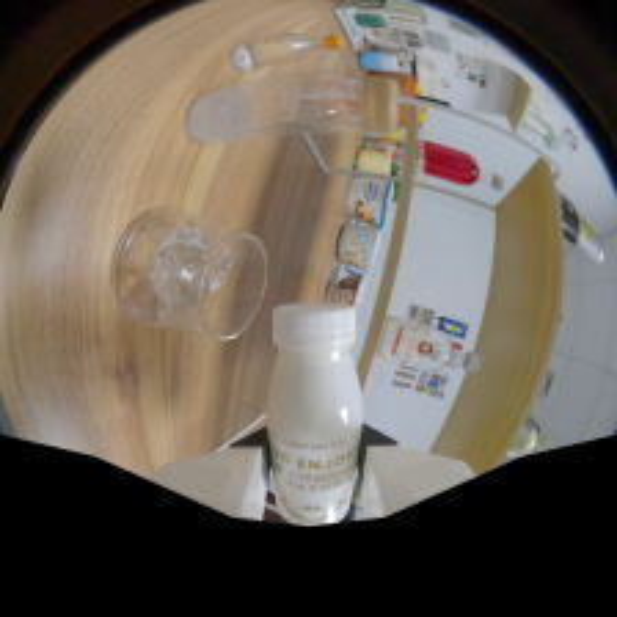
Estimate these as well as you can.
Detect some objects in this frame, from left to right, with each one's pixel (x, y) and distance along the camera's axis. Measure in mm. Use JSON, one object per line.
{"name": "clear glass cup", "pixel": [169, 274], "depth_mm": 111}
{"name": "wooden shelf", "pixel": [406, 183], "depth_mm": 162}
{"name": "clear plastic bottle", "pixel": [414, 345], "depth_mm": 180}
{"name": "red bottle", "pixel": [436, 161], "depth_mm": 169}

